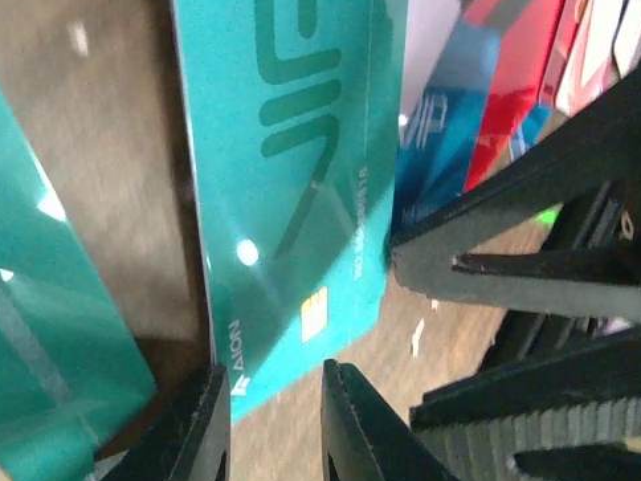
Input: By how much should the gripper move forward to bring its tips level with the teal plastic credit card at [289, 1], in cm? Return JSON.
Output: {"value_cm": 1.3}
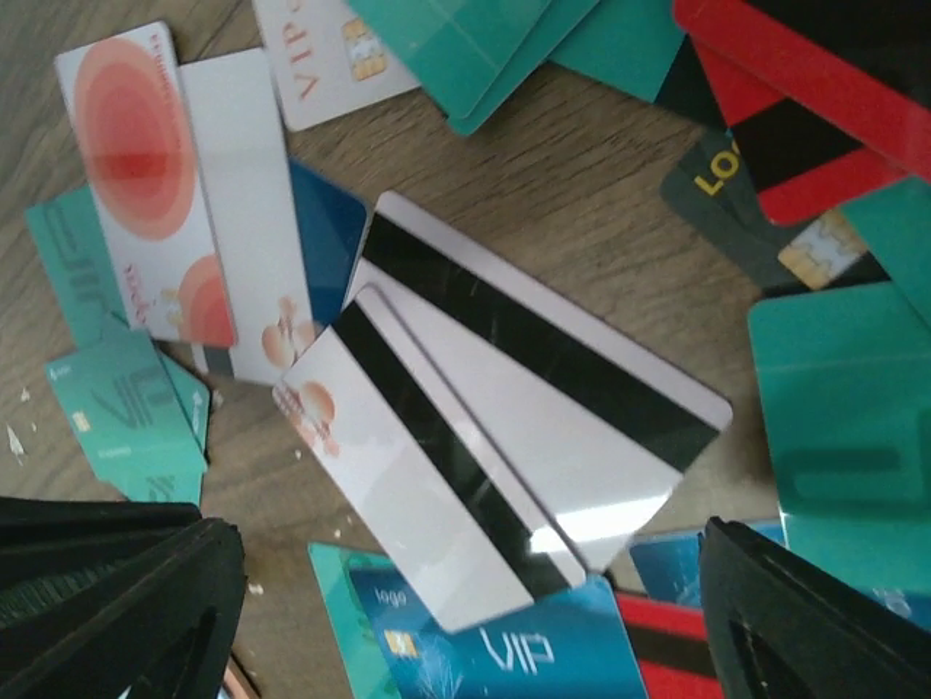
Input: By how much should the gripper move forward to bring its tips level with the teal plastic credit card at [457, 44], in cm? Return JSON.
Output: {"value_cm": 4.5}
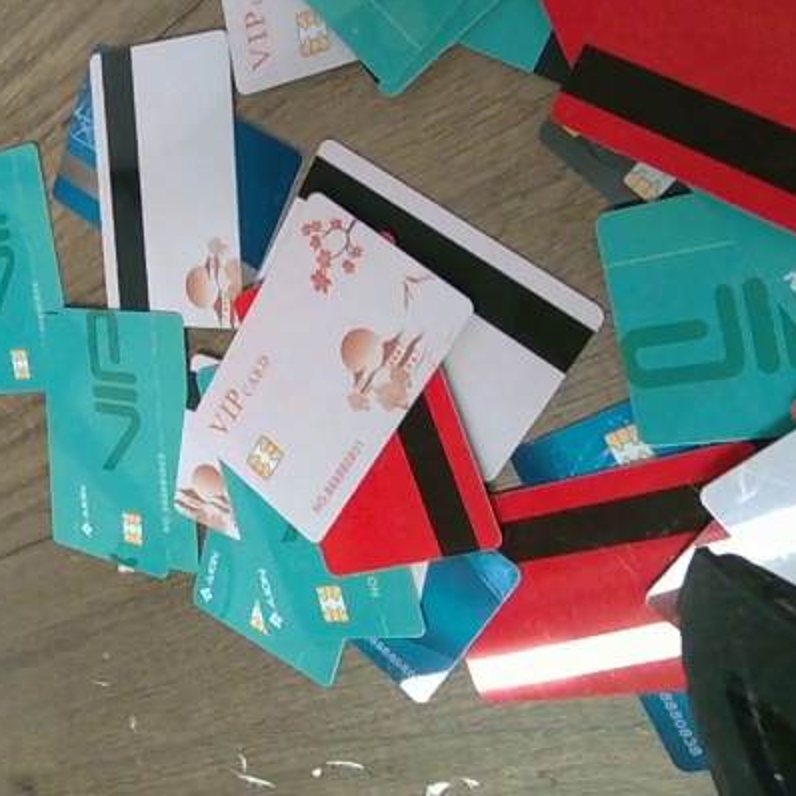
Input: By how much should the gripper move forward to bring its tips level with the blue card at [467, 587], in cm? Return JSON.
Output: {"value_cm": 8.4}
